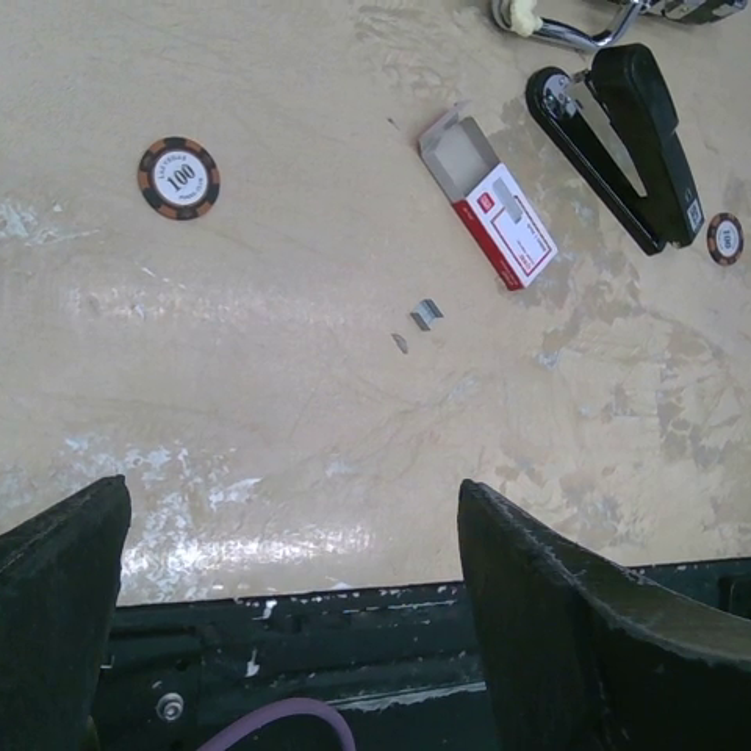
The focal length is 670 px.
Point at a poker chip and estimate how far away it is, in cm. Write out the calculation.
Position in the image: (179, 168)
Edge pixels: (148, 148), (209, 209)
Span in pixels = sqrt((209 - 148)^2 + (209 - 148)^2) = 86 px
Physical span: about 4.0 cm
Distance = focal length * physical span / span in pixels = 670 * 4.0 / 86 = 31.2 cm
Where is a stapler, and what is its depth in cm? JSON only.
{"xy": [603, 108], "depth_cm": 40.4}
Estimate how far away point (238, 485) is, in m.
0.347
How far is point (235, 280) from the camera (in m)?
0.343
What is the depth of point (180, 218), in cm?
32.9
